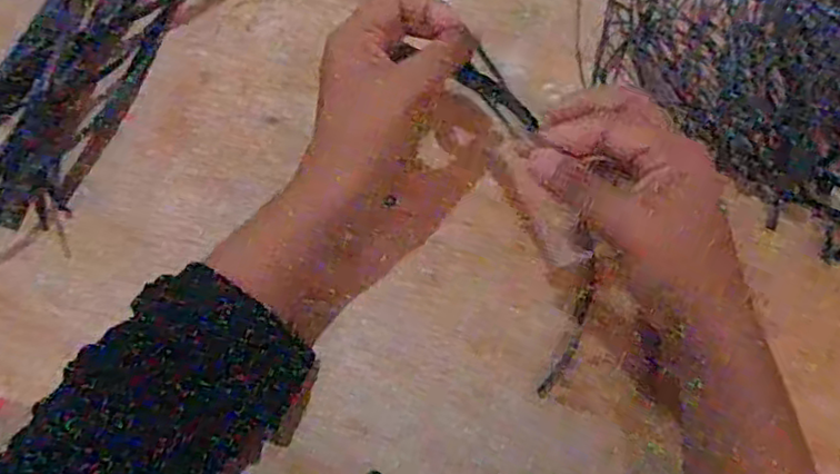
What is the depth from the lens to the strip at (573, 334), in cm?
40.7
